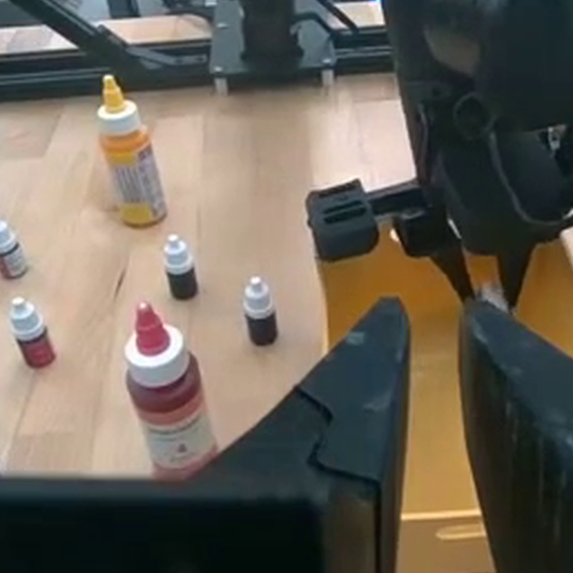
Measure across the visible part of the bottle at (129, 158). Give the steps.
Physical size ~ 11.5 cm
Edge pixels: (107, 76), (148, 224)
Apparent size = sqrt((148 - 107)**2 + (224 - 76)**2) = 154 px
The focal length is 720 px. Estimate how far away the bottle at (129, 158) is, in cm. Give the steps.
Depth = focal length * physical size / apparent size = 720 * 11.5 / 154 = 53.8 cm
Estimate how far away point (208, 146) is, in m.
0.650
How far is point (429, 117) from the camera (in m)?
0.337
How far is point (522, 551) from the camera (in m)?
0.080
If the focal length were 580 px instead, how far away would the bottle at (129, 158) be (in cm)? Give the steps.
Depth = focal length * physical size / apparent size = 580 * 11.5 / 154 = 43.3 cm
